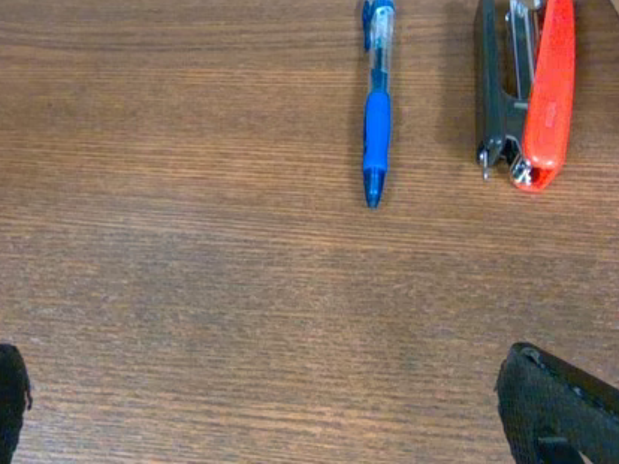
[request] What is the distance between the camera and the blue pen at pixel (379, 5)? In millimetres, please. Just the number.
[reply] 252
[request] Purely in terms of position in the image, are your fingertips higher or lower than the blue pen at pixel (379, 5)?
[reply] lower
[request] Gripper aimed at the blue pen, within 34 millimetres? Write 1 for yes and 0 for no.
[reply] 0
